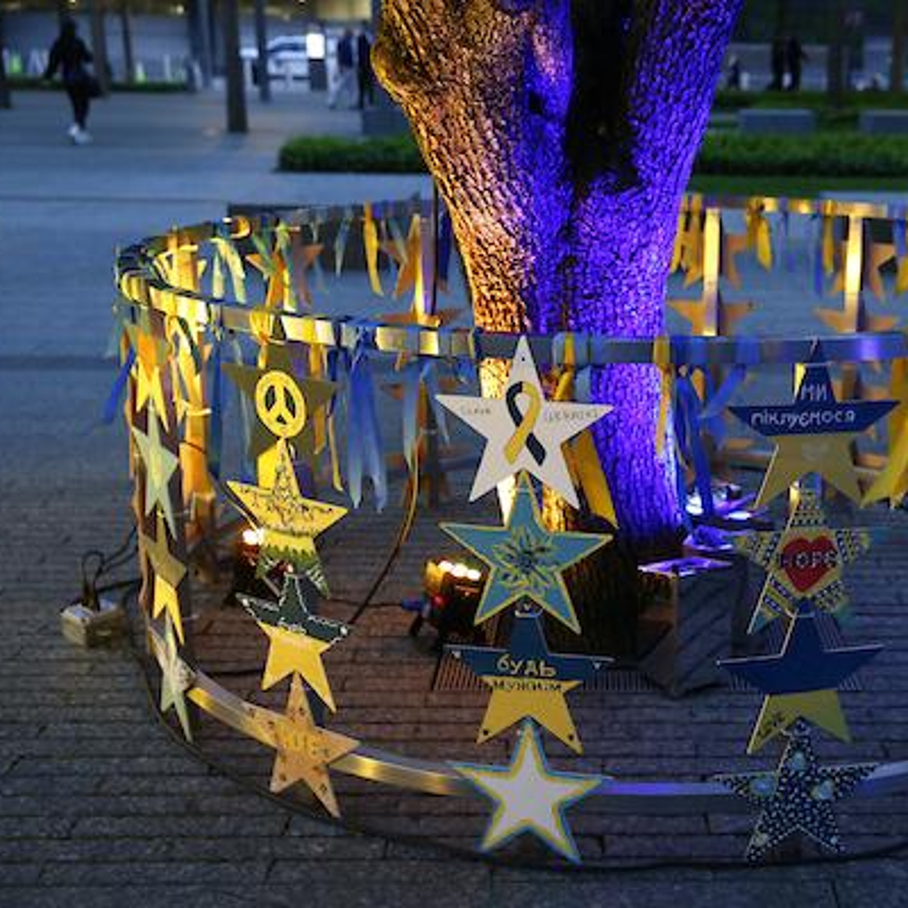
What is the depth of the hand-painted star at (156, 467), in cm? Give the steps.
Opposite edges: (152, 415), (176, 534)
Physical size ≈ 35.2 cm
Size in pixels = √((176 − 152)² + (534 − 415)²) = 121 px
Focal length ≈ 1450 px
Distance = focal length × physical size / size in pixels = 1450 × 35.2 / 121 = 421.8 cm
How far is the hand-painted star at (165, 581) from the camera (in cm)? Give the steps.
Opposite edges: (160, 518), (181, 645)
Physical size ≈ 38.6 cm
Size in pixels = √((181 − 160)² + (645 − 518)²) = 129 px
Distance = focal length × physical size / size in pixels = 1450 × 38.6 / 129 = 433.9 cm
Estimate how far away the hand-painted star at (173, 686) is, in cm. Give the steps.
Opposite edges: (168, 618), (187, 740)
Physical size ≈ 37.9 cm
Size in pixels = √((187 − 168)² + (740 − 618)²) = 123 px
Distance = focal length × physical size / size in pixels = 1450 × 37.9 / 123 = 446.8 cm
